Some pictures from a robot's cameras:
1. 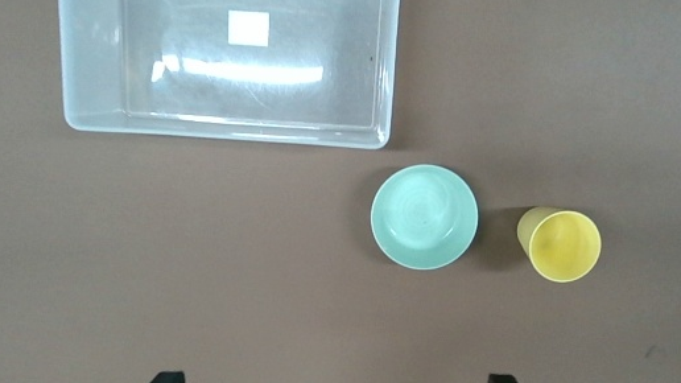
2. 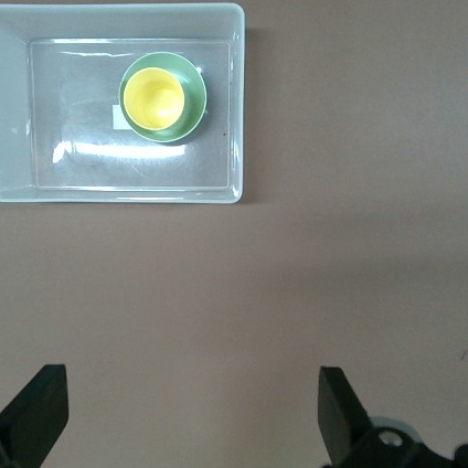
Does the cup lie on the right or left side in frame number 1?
right

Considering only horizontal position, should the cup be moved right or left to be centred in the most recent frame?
right

